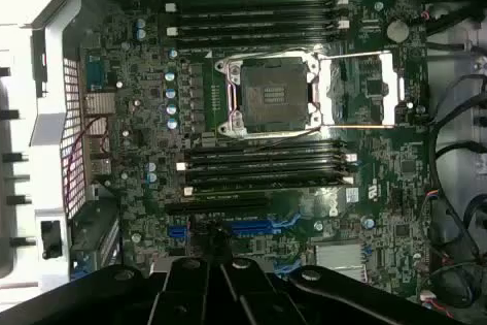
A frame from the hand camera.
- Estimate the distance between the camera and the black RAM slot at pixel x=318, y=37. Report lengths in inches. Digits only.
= 14.1
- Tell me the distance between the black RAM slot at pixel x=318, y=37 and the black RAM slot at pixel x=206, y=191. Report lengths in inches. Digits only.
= 6.6
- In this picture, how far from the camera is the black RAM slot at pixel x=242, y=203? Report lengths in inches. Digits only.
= 14.2
